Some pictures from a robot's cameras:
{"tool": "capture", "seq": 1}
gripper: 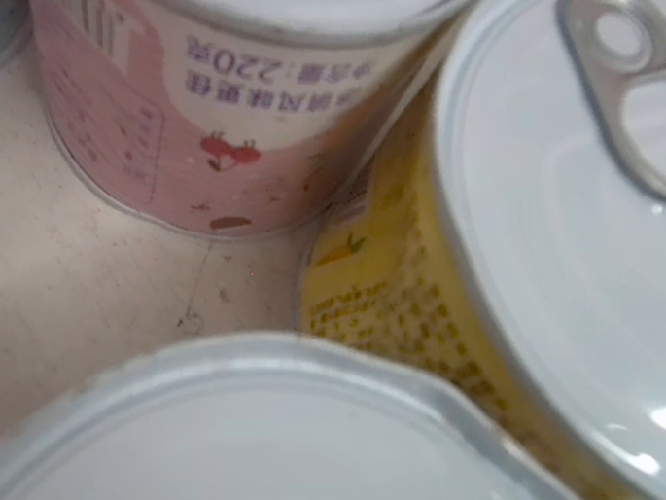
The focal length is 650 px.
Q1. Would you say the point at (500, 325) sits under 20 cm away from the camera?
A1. yep

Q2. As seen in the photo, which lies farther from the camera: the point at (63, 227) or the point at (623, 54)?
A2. the point at (63, 227)

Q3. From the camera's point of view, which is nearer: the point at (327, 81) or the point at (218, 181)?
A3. the point at (327, 81)

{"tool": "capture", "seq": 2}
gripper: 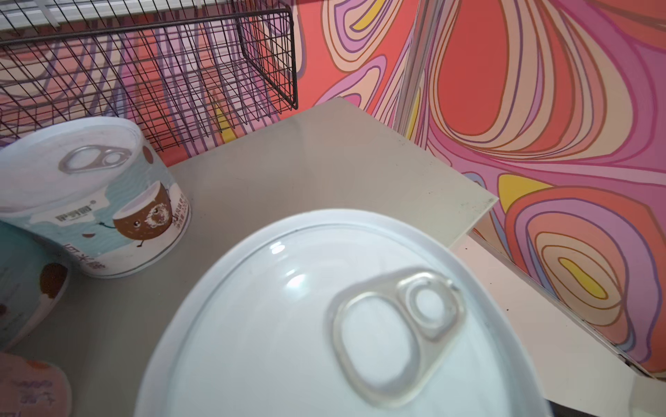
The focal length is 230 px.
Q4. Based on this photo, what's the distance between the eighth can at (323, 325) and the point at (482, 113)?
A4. 56.3 cm

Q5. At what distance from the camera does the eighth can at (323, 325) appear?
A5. 11.9 cm

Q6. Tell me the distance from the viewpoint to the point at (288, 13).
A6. 19.7 cm

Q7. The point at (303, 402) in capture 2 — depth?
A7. 9.9 cm

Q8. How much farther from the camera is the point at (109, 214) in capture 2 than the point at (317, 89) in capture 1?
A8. 3.5 cm

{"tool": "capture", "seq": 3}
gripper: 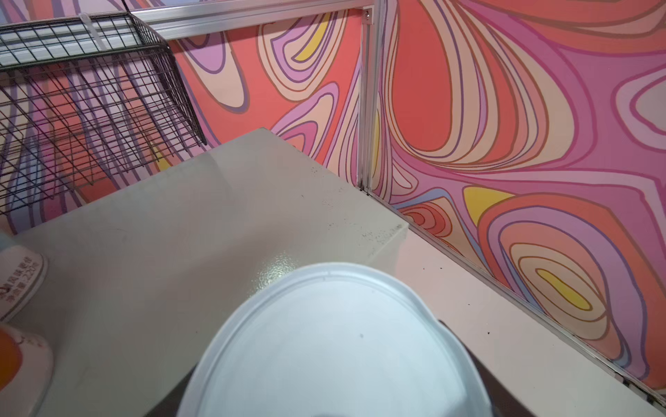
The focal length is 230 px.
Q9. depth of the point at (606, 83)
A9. 29.4 cm

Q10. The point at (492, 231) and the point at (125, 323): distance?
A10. 59.8 cm

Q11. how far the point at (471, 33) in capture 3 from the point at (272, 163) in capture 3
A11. 39.0 cm

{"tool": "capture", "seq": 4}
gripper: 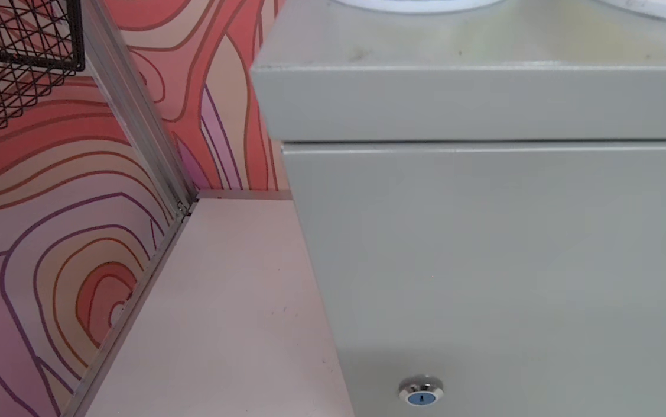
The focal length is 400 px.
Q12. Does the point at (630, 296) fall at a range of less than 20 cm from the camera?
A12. yep

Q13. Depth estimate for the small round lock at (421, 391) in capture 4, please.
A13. 20.7 cm

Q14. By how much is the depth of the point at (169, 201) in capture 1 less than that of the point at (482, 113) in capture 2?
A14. 39.0 cm

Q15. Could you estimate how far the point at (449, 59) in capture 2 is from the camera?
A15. 51.9 cm

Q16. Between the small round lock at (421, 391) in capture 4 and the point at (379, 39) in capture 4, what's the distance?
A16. 17.0 cm

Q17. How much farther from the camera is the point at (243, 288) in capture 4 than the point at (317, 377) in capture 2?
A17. 45.8 cm

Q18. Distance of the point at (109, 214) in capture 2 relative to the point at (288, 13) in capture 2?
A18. 19.0 cm

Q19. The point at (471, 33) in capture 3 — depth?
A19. 38.0 cm

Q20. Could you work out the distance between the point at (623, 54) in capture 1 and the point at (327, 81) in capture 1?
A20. 4.0 cm

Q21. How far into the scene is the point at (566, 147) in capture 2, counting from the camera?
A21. 41.3 cm

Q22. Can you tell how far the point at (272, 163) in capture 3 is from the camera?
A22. 23.3 cm

